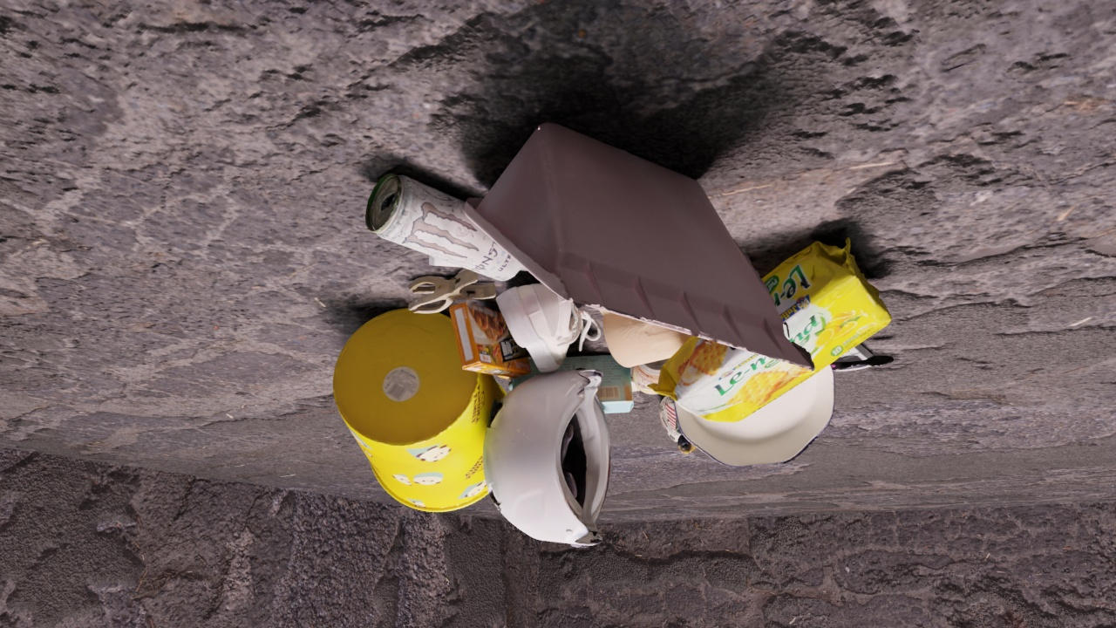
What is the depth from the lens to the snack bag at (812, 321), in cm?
84.6
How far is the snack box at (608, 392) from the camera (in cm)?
116.4
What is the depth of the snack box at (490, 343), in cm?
96.5
